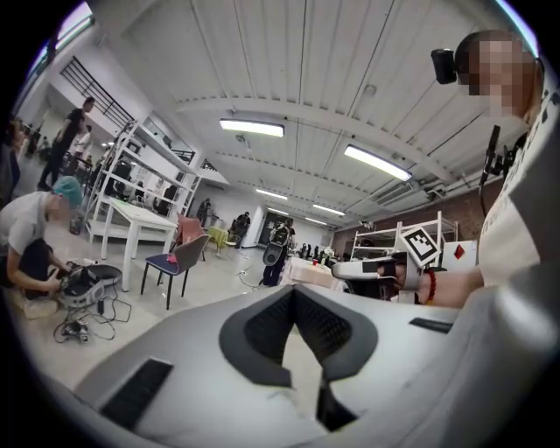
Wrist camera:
**Question:** The spot at (376, 208) or the spot at (184, 296): which one is farther away from the camera?
**Answer:** the spot at (376, 208)

**Question:** The spot at (294, 147) is less than 170 centimetres from camera, true? Write 1 for yes and 0 for no.
**Answer:** 0

**Question:** Which is at a greater distance from the camera, the spot at (213, 267) or the spot at (227, 141)?
**Answer:** the spot at (227, 141)

**Question:** In terms of distance to the camera, which is greater: the spot at (269, 213) or the spot at (203, 125)?
**Answer:** the spot at (269, 213)

**Question:** How distant is the spot at (227, 141) from the spot at (269, 213)? No need to be exact. Don't use digits.
**Answer:** two hundred sixty-four centimetres

